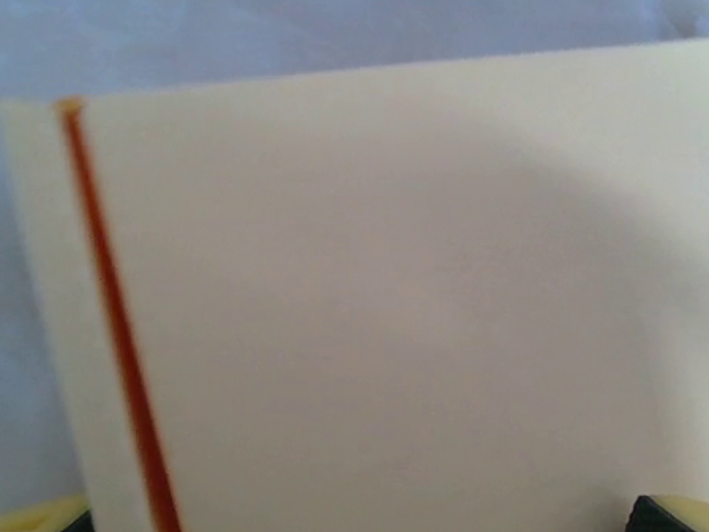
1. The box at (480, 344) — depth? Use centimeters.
That's 9.4 centimeters.
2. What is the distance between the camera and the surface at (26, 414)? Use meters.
0.097 meters, roughly.
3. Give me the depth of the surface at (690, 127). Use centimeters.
About 11.1 centimeters.
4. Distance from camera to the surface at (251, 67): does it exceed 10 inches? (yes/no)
no
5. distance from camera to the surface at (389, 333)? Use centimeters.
Looks like 9.0 centimeters.
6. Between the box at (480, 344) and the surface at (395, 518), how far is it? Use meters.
Straight line: 0.028 meters.
